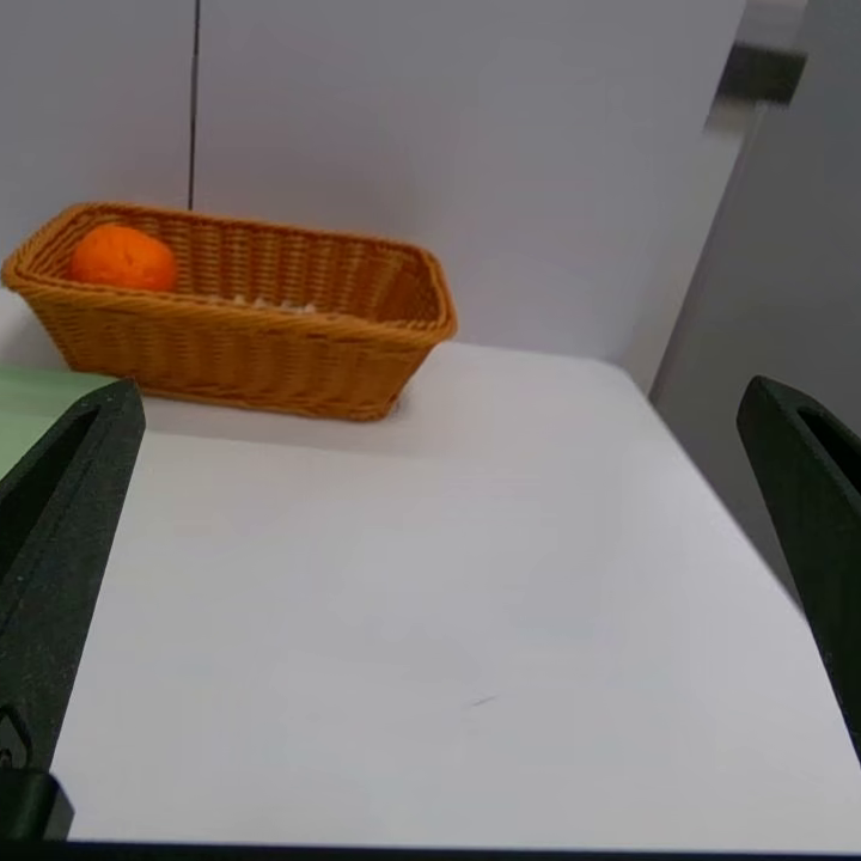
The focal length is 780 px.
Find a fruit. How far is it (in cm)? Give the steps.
Location: (120, 260)
Edges: (72, 250), (176, 262)
Apparent size = sqrt((176 - 72)**2 + (262 - 250)**2) = 105 px
Physical size ~ 7.0 cm
Depth = focal length * physical size / apparent size = 780 * 7.0 / 105 = 52.0 cm
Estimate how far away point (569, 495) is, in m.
0.509
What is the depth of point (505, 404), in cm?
60.8
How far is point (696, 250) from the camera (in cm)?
71.5
